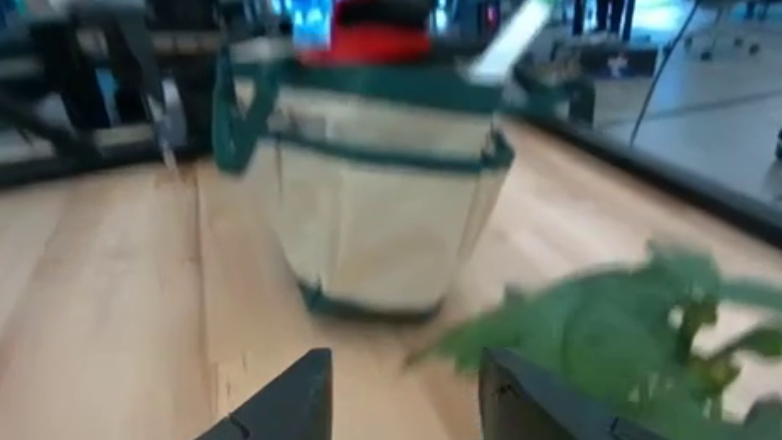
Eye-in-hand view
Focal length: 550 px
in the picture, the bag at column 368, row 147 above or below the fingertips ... above
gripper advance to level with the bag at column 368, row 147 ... 6.0 inches
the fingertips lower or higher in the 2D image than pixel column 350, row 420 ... higher
